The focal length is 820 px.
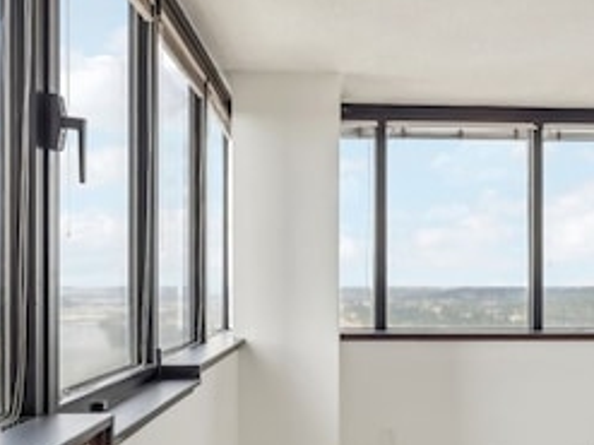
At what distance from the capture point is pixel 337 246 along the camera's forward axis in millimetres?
3794

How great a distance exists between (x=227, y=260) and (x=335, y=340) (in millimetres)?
664

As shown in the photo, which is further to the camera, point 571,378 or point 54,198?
point 571,378

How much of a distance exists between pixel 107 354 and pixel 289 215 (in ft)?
5.70

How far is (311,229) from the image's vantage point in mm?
3804

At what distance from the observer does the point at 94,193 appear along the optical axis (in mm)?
2032

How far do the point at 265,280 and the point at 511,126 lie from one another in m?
1.64

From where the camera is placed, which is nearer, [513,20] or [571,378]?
[513,20]

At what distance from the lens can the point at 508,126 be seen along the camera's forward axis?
4.40 metres

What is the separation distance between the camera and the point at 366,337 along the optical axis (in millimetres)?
4256

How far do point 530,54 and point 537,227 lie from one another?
1264 mm

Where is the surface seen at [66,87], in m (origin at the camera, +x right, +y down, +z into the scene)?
(-0.46, -0.27, 1.76)

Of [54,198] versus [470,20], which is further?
[470,20]

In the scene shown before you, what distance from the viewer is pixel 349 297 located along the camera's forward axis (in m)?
4.41

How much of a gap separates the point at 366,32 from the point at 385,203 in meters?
1.40

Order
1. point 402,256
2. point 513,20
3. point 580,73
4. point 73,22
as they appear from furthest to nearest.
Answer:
point 402,256
point 580,73
point 513,20
point 73,22

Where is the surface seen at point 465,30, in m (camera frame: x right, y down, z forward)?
(0.64, -0.72, 3.13)

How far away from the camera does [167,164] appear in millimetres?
2853

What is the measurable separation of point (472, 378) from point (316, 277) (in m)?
1.10

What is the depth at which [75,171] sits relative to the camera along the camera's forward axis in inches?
67.7

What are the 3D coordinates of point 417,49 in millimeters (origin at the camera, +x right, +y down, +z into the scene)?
(501, -702, 3400)

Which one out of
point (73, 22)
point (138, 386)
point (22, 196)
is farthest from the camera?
point (138, 386)

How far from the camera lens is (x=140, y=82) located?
2504mm
